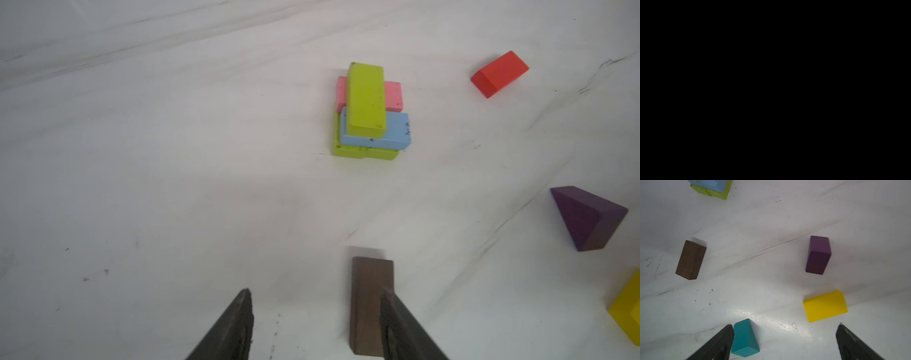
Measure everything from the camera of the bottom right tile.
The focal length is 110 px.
<question>Along its longest axis, how long is the yellow block at [825, 306]? No need to be exact.</question>
<answer>roughly 6 centimeters</answer>
